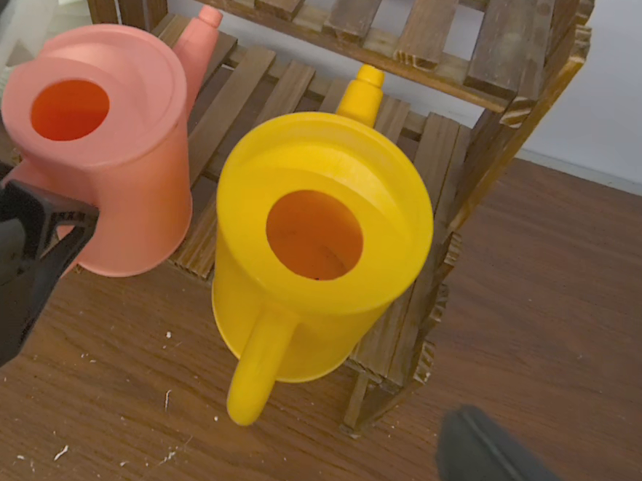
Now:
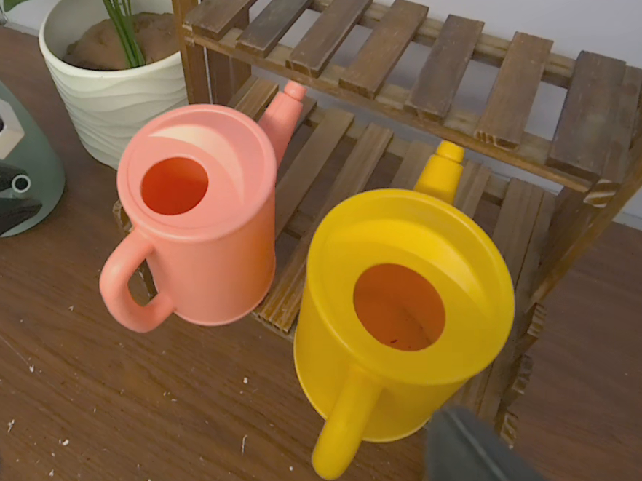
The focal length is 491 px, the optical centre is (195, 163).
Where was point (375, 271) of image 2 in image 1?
[291, 199]
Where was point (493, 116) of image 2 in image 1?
[413, 36]
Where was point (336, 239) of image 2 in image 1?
[250, 166]
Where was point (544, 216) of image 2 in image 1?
[459, 149]
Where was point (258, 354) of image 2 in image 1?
[180, 307]
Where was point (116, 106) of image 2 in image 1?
hidden
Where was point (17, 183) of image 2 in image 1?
out of view
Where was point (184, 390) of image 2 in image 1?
[104, 349]
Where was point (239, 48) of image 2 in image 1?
out of view
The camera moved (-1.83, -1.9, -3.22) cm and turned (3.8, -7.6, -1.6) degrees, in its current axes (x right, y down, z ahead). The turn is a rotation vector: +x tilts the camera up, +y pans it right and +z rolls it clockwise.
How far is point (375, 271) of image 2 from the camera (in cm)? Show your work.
Same point in image 1: (291, 199)
Lens distortion: small, but non-square pixels can throw off triangulation
Estimated depth ≈ 24.7 cm
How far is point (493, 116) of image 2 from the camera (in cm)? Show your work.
Same point in image 1: (413, 36)
Lens distortion: small, but non-square pixels can throw off triangulation
Estimated depth ≈ 29.1 cm
